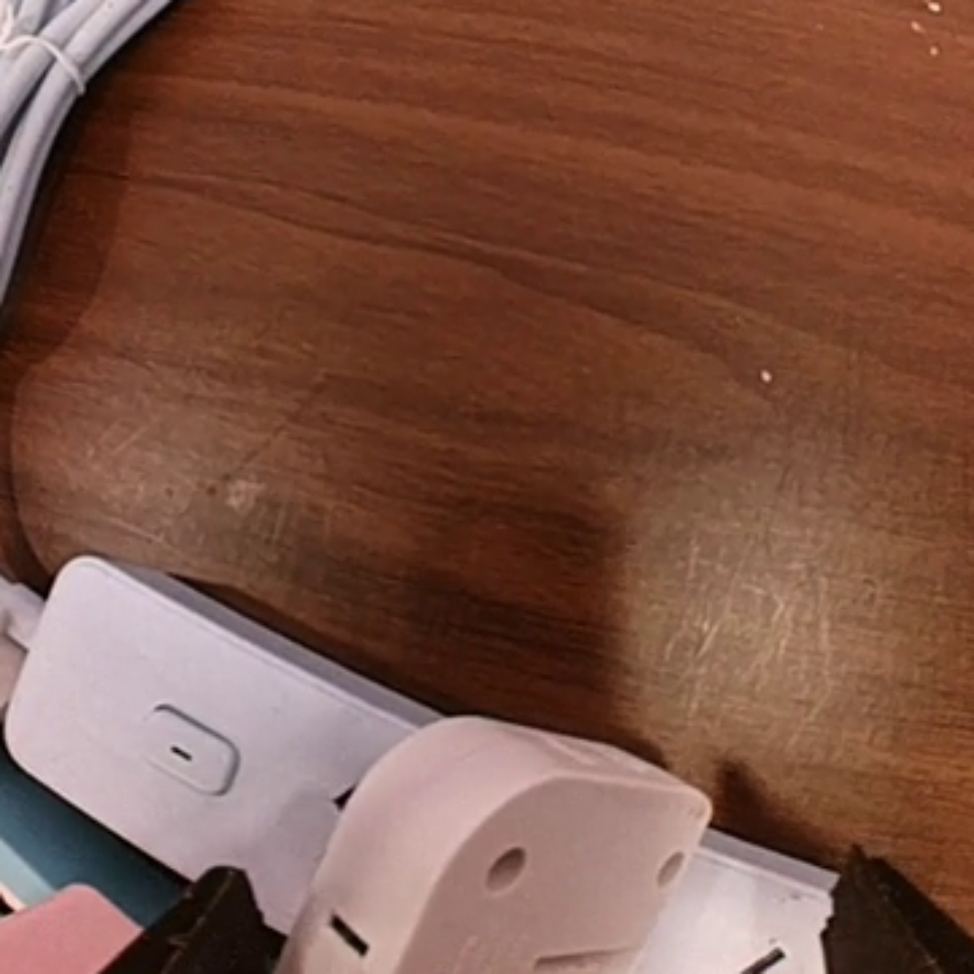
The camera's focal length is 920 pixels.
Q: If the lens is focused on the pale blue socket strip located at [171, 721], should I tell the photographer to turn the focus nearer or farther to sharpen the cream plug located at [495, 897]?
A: nearer
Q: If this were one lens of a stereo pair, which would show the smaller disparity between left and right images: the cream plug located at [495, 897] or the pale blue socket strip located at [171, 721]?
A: the pale blue socket strip
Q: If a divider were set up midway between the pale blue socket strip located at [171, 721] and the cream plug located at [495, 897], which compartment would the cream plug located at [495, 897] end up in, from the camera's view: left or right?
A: right
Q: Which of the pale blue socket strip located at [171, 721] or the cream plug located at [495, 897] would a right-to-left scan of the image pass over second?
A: the pale blue socket strip
